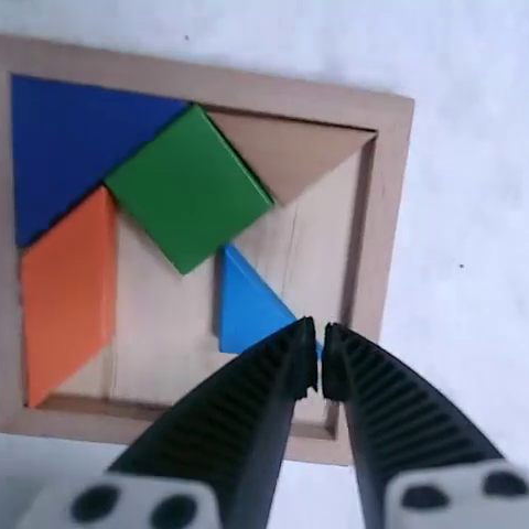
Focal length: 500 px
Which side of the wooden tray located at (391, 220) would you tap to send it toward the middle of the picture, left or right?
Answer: right
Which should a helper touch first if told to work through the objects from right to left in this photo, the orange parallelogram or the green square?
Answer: the green square
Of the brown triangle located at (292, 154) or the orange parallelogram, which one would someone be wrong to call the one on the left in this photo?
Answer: the brown triangle
